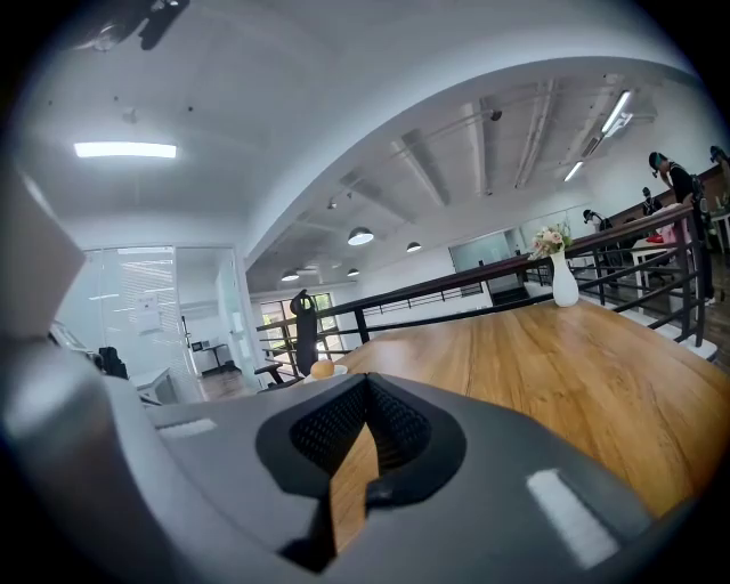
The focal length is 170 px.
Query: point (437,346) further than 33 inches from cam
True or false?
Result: false
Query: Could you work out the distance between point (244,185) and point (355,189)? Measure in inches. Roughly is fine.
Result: roughly 92 inches
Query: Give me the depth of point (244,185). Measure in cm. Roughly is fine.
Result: roughly 238 centimetres
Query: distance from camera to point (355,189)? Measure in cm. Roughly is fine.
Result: roughly 367 centimetres
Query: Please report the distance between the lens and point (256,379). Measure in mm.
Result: roughly 2412 millimetres
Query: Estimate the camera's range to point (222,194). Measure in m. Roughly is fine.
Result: roughly 2.28 metres
